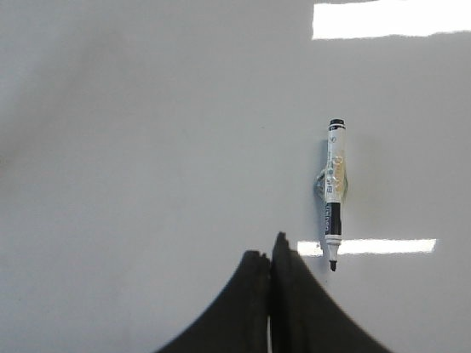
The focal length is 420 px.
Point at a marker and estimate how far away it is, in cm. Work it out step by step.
Position in the image: (334, 189)
Opposite edges: (333, 270), (335, 119)
Size in pixels = √((335 − 333)² + (270 − 119)²) = 151 px
Real size ≈ 13.7 cm
Distance = focal length × real size ÷ size in pixels = 420 × 13.7 ÷ 151 = 38.1 cm
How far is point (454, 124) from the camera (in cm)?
41.0
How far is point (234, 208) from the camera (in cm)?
39.0
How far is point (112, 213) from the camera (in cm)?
38.9
